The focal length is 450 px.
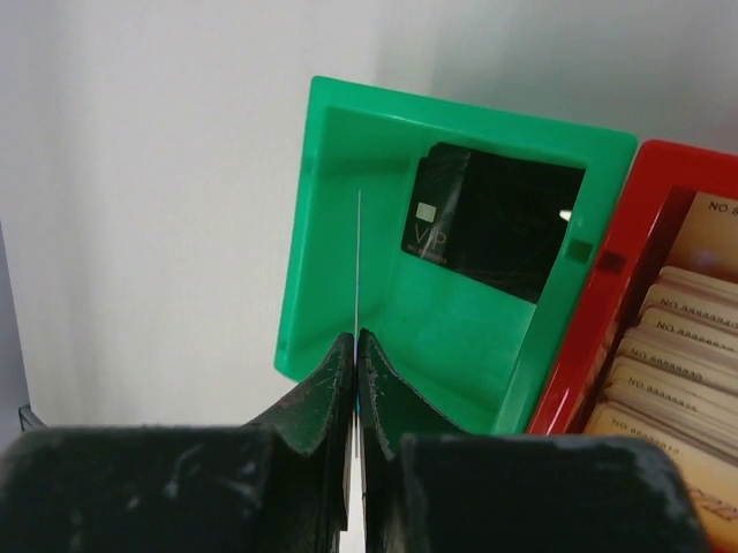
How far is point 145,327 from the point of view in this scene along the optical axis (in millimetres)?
464

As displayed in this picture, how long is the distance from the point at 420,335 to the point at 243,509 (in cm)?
23.3

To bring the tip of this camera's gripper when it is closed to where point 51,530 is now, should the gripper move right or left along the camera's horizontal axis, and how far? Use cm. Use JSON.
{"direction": "left", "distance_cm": 1.7}

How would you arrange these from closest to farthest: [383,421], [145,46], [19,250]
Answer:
[383,421] → [145,46] → [19,250]

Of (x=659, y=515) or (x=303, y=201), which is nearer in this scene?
(x=659, y=515)

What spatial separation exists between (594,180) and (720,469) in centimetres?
13.2

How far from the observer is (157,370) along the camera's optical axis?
18.46 inches

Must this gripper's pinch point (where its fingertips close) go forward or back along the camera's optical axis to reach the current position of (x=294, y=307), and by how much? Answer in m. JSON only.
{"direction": "forward", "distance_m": 0.060}

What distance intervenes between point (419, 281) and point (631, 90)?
13.1 centimetres

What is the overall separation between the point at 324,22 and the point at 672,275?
8.72 inches

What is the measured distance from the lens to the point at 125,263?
462 mm

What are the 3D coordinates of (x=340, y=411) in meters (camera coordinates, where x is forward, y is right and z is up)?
(0.086, -0.005, -0.025)

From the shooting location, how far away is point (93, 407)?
23.60 inches

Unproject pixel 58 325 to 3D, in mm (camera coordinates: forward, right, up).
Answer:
(612, -426, -62)

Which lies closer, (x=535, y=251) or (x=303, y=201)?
(x=303, y=201)

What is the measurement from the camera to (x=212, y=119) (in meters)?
0.333

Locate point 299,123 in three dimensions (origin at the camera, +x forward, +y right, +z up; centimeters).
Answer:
(28.5, -4.4, 9.9)

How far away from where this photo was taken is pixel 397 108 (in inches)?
6.06

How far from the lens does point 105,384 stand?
55.9 cm

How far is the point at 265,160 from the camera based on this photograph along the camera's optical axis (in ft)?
1.016

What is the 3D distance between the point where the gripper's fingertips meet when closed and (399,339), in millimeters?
122

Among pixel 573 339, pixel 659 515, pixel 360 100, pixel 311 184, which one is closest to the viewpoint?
pixel 659 515

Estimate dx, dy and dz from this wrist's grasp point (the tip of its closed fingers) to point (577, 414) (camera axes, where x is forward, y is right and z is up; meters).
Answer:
(0.007, 0.076, -0.026)

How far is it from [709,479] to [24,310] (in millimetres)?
835

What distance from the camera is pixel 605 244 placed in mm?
124

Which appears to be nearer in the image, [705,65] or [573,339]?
[573,339]
